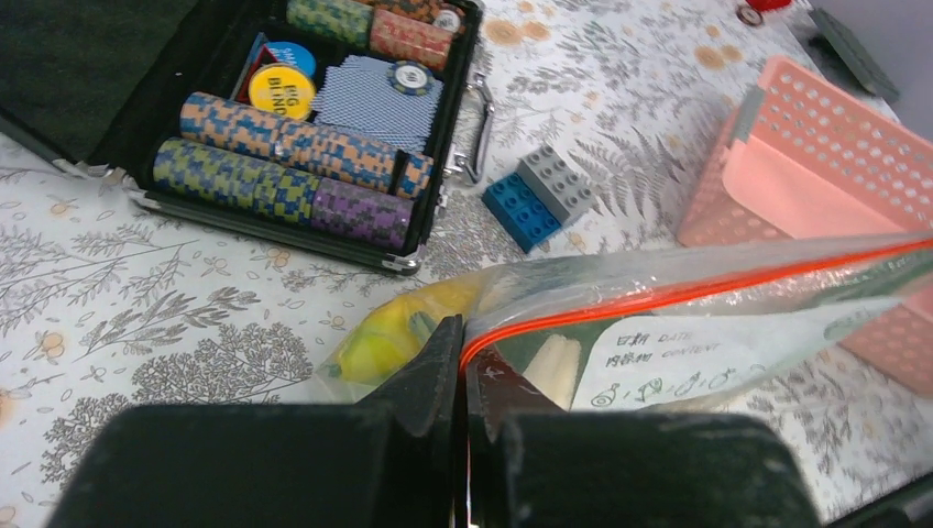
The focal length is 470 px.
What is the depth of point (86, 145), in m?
0.303
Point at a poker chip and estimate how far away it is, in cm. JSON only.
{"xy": [409, 76], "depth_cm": 41.2}
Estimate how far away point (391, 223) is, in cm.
33.1
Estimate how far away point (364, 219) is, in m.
0.329
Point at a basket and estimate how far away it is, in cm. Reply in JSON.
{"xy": [818, 171], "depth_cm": 51.4}
